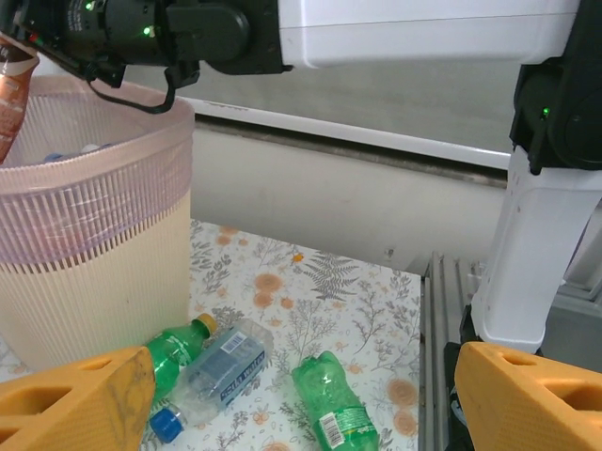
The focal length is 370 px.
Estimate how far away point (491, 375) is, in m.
0.08
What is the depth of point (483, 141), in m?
0.65
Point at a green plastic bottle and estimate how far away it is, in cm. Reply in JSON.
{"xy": [343, 427], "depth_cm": 37.2}
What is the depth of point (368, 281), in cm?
65.2
